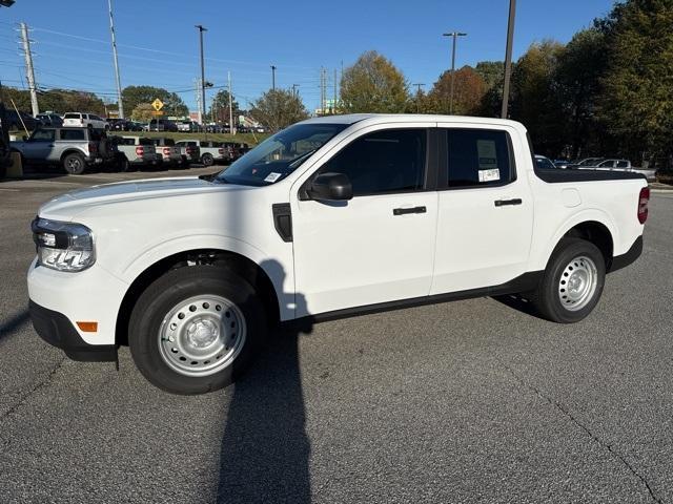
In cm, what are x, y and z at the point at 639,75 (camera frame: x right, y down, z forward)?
(1718, -1004, 2745)

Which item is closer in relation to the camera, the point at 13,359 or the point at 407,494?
the point at 407,494

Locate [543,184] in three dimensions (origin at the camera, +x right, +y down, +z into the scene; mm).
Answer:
(1793, -589, 4207)

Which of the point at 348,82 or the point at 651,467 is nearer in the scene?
the point at 651,467

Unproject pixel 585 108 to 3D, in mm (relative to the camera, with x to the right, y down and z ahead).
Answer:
(20651, -11919, 40250)

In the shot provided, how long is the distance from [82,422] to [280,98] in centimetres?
4280

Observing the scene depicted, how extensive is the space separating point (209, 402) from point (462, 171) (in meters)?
2.56

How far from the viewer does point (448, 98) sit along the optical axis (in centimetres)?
4875

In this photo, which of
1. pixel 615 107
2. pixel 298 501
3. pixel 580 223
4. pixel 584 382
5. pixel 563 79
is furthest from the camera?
pixel 563 79

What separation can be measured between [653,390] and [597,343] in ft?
2.69

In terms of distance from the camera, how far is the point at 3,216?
1005cm

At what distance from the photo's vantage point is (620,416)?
3029mm

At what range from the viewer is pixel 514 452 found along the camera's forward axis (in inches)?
105

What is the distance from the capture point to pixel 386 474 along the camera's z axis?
8.19ft

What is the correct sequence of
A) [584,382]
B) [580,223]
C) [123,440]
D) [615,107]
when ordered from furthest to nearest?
[615,107] > [580,223] > [584,382] > [123,440]

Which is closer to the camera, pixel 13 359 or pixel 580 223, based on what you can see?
pixel 13 359

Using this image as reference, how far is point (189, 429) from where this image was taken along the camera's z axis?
2855 mm

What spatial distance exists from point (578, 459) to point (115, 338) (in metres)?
2.77

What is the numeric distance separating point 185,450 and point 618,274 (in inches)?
238

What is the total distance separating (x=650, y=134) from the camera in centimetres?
2828

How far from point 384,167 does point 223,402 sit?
200 cm

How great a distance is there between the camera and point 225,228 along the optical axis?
312 cm

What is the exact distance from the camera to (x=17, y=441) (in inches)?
107
